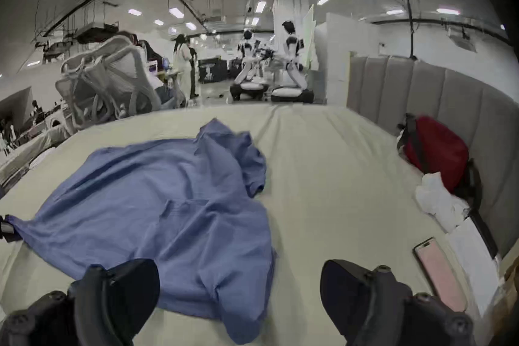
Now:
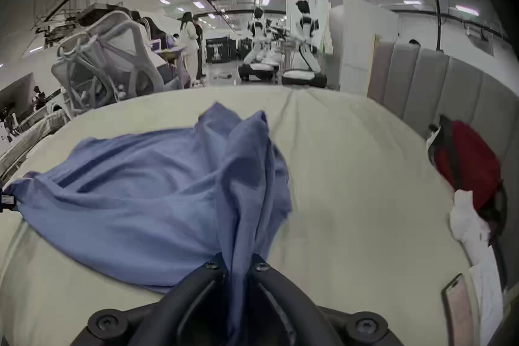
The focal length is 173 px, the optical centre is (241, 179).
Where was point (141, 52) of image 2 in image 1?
[141, 75]
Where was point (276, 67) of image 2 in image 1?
[265, 86]
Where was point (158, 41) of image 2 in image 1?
[155, 63]
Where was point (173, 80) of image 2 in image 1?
[170, 101]
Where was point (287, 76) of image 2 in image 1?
[276, 93]
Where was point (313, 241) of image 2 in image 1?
[284, 209]
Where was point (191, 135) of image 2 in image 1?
[191, 144]
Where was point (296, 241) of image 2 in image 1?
[271, 209]
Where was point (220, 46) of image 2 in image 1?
[212, 66]
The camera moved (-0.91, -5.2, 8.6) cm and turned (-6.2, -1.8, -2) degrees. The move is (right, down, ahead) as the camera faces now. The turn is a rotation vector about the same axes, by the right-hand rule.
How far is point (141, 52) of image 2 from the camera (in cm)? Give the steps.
In image 1: (141, 75)
Lens distortion: too large to triangulate
Depth by eye ≈ 71.1 cm
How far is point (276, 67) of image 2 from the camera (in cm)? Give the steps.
In image 1: (265, 86)
Lens distortion: too large to triangulate
Depth by eye ≈ 307.6 cm
